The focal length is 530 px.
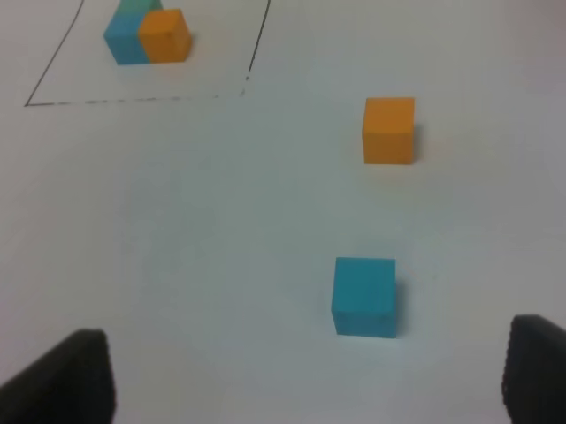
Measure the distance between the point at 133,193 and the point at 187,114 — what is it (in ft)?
0.358

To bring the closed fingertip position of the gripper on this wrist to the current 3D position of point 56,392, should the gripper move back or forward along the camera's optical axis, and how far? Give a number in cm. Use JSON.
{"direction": "back", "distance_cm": 2.5}

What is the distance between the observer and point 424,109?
0.500m

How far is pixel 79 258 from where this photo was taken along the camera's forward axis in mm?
468

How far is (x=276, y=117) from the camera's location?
1.741 feet

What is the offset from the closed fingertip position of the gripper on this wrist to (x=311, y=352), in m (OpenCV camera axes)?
(0.017, 0.066, 0.257)

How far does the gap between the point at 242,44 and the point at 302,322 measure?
0.360 meters

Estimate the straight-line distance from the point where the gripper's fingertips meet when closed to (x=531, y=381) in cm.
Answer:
4.7

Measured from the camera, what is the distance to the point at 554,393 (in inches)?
3.91

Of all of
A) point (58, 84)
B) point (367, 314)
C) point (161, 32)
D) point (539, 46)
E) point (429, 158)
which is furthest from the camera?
point (58, 84)

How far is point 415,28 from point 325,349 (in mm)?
372

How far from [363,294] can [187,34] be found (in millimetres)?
402

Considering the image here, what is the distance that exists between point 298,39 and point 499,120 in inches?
9.59

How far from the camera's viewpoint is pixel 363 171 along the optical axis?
467 mm

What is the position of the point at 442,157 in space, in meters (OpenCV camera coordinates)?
(0.139, -0.050, 0.461)

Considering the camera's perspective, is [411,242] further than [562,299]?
Yes

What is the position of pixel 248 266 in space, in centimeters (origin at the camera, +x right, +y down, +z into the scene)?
(-2.7, 4.1, 43.0)

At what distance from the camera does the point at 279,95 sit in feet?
1.806

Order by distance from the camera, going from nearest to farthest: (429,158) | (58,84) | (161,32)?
(429,158) < (161,32) < (58,84)

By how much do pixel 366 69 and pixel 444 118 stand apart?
106 mm

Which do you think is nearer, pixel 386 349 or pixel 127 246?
pixel 386 349

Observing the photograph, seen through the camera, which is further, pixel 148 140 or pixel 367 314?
pixel 148 140

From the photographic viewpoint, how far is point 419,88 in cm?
51.8

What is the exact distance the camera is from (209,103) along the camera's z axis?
56.4cm

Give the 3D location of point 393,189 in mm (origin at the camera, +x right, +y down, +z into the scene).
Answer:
(95, -22, 449)

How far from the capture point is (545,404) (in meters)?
0.103

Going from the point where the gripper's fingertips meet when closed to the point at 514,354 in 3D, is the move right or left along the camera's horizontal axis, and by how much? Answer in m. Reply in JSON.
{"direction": "right", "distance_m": 0.045}
